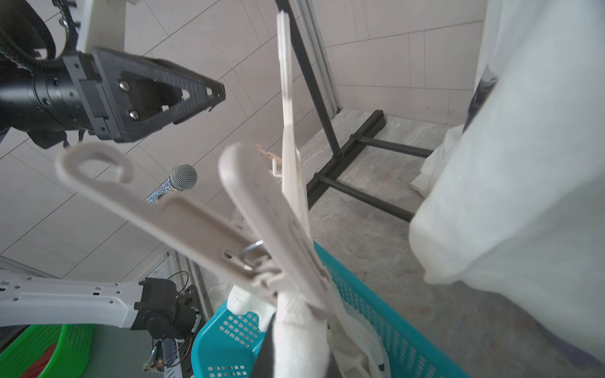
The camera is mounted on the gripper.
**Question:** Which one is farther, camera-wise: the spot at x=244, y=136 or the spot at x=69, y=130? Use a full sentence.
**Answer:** Given the spot at x=244, y=136 and the spot at x=69, y=130, the farther one from the lens is the spot at x=244, y=136.

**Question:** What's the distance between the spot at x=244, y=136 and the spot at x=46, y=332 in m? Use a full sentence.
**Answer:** From the spot at x=244, y=136 to the spot at x=46, y=332 it is 0.837 m.

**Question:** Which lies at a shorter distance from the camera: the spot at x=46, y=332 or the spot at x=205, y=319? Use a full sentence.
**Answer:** Of the spot at x=46, y=332 and the spot at x=205, y=319, the one in front from the camera's view is the spot at x=205, y=319.

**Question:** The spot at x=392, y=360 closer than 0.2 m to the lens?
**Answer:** No.

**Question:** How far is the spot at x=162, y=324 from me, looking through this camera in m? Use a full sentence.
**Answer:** From the viewpoint of this photo, the spot at x=162, y=324 is 0.405 m away.

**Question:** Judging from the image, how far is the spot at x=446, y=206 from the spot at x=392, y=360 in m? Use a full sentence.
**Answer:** The spot at x=446, y=206 and the spot at x=392, y=360 sit about 0.298 m from each other.

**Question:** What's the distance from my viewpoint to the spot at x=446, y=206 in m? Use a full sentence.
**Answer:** The spot at x=446, y=206 lies at roughly 0.107 m from the camera.

